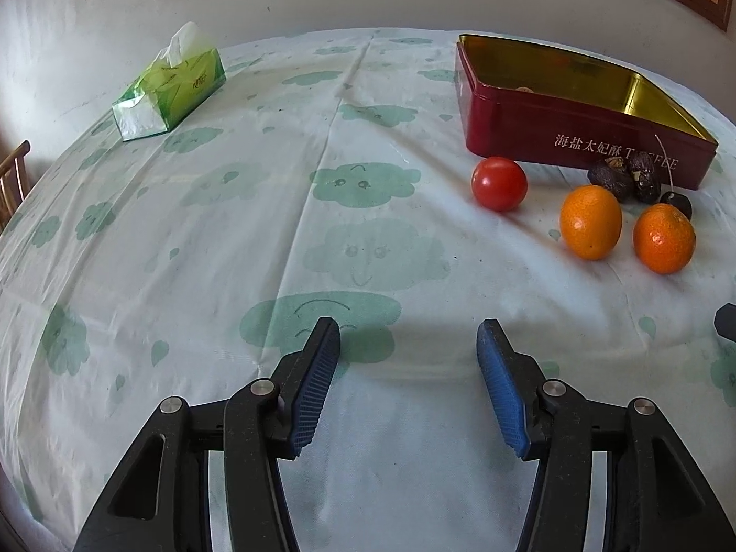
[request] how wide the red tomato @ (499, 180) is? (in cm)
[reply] Approximately 3.1 cm
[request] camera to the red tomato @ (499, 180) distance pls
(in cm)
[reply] Approximately 16.1 cm
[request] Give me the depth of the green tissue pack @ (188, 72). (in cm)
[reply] Approximately 26.8 cm
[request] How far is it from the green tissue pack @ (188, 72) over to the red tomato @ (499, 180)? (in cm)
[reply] Approximately 35.6 cm
